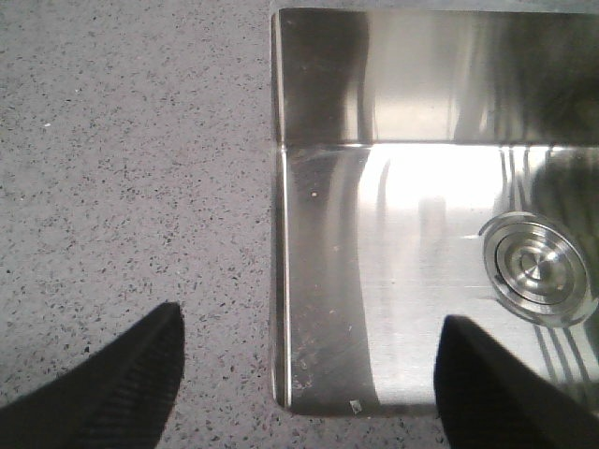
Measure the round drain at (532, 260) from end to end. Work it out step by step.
Physical span ≈ 13.1 cm
Opposite edges: (517, 213), (555, 326)
Span in the image = √((555 - 517)² + (326 - 213)²) = 119 px
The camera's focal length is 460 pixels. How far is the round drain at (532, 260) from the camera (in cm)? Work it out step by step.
Depth = focal length · physical span / span in the image = 460 · 13.1 / 119 = 50.6 cm
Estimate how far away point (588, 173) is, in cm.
56.8
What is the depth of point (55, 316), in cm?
25.1
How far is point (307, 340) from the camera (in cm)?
42.9
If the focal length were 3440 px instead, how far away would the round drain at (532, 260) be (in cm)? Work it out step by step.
Depth = focal length · physical span / span in the image = 3440 · 13.1 / 119 = 378.7 cm
